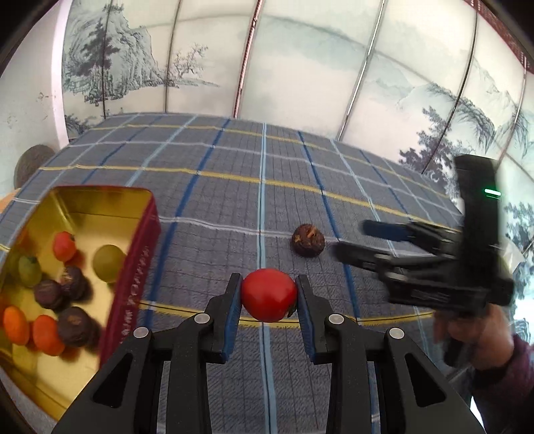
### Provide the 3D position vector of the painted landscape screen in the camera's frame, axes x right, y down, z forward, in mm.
[136, -654, 652]

